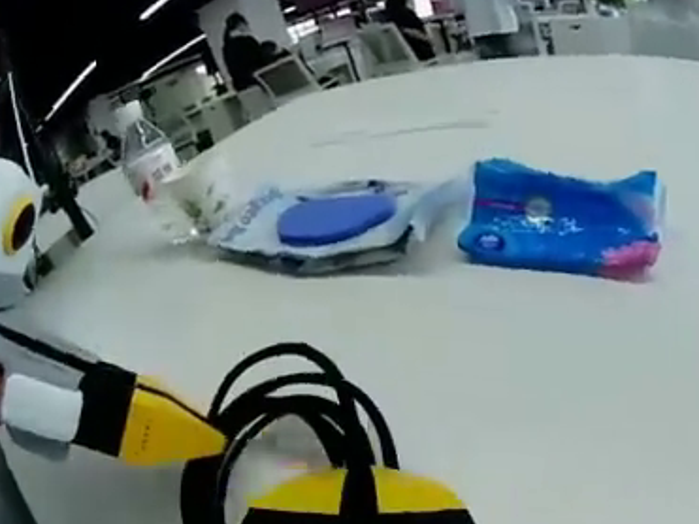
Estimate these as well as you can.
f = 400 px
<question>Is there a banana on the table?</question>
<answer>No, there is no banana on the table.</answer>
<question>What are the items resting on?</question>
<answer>They are resting on a white tabletop.</answer>
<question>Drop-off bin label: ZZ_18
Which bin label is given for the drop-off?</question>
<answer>The drop-off bin label is ZZ_18.</answer>
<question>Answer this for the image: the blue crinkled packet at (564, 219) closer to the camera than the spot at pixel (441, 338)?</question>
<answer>no</answer>
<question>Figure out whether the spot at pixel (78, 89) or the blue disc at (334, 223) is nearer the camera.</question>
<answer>the blue disc at (334, 223)</answer>
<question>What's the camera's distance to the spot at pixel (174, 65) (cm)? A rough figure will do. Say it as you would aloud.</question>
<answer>five hundred twenty-seven centimetres</answer>
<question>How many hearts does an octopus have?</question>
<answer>Three hearts</answer>
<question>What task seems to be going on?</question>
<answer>A robot seems to be handling or getting ready to handle items on a table.</answer>
